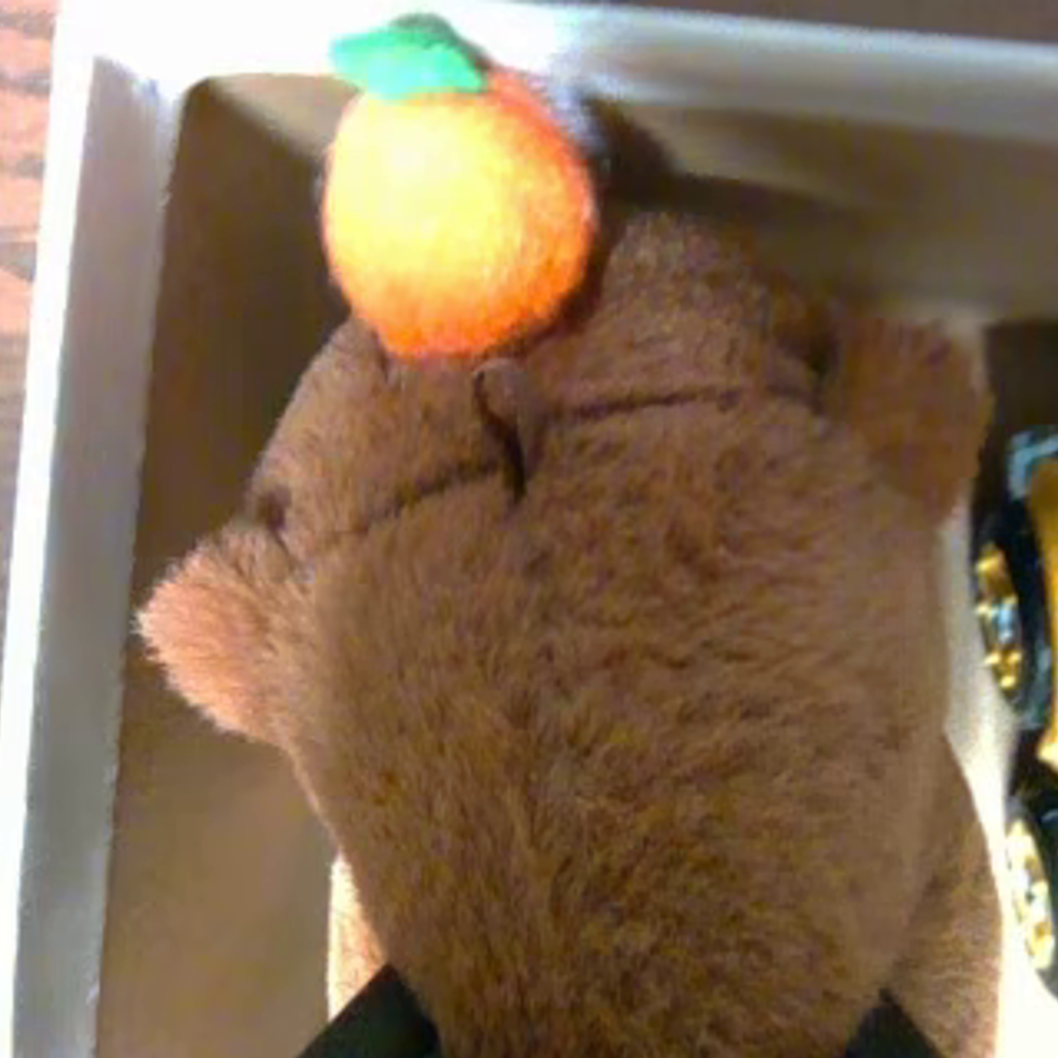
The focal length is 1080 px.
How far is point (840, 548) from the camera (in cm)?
8.2
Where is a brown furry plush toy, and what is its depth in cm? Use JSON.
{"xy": [555, 608], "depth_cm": 7.8}
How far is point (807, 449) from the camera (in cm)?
8.4
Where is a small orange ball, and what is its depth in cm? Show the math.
Pixel: (459, 194)
Opposite edges: (325, 240), (592, 194)
Size in the image = √((592 − 325)² + (240 − 194)²) = 271 px
Actual size ≈ 2.2 cm
Depth = focal length × actual size ÷ size in the image = 1080 × 2.2 ÷ 271 = 8.8 cm
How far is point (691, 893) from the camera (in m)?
0.07
